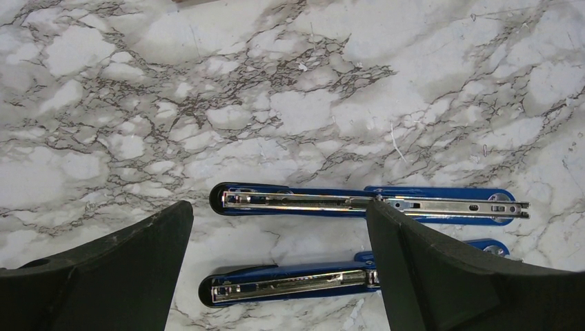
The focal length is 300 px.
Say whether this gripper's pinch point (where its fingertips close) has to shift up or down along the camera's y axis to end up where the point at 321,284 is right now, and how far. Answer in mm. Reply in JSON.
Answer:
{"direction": "down", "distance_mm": 77}

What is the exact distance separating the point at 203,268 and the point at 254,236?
0.053m

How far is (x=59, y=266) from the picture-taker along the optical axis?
0.227ft

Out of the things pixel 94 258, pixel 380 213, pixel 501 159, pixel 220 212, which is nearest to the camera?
pixel 94 258

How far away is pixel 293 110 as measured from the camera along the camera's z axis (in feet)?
0.919

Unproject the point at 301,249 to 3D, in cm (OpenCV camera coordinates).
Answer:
(0.6, 7.5, 27.6)

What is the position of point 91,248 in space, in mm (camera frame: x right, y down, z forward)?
(-59, 23, 86)

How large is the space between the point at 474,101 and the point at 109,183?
1.169 ft

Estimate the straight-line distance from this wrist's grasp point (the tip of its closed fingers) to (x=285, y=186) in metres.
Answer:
0.115

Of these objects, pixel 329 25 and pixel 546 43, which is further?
pixel 546 43

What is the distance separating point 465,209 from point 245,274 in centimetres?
20.0

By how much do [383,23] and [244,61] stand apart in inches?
5.55

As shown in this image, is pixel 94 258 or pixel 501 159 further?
pixel 501 159

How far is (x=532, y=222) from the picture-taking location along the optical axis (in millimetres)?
299

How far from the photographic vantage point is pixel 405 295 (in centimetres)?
10.1

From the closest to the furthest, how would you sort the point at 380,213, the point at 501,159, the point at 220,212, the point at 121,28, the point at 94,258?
the point at 94,258 < the point at 380,213 < the point at 220,212 < the point at 121,28 < the point at 501,159

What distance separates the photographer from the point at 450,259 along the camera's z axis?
0.075 meters

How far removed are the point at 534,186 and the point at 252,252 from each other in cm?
28.9

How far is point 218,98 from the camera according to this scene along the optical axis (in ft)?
0.898

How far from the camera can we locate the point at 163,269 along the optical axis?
0.113 meters

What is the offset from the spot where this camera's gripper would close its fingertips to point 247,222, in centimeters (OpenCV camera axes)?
(-3.6, 3.0, 12.3)

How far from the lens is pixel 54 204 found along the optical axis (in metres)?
0.257

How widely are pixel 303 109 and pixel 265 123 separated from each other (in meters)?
0.038

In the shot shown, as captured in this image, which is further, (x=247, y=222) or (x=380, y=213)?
(x=247, y=222)

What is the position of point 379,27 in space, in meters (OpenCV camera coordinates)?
(0.082, -0.138, 0.292)

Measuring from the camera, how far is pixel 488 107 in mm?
299

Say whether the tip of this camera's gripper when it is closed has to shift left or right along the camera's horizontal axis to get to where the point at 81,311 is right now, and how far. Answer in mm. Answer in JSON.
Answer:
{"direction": "left", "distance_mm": 43}
